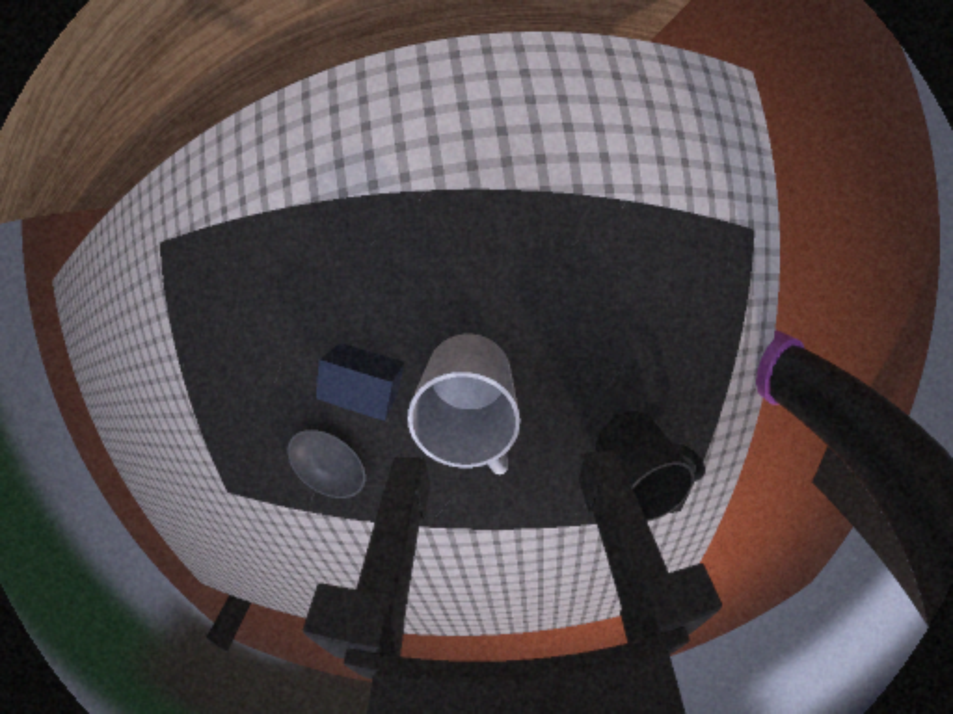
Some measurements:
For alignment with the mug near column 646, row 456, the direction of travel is right.
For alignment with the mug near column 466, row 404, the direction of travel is left.
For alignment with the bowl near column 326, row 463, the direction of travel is left.
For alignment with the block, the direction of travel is left.
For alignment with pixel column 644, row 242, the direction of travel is right.
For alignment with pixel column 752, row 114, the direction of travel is right.
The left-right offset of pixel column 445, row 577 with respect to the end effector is 6.2 cm left.
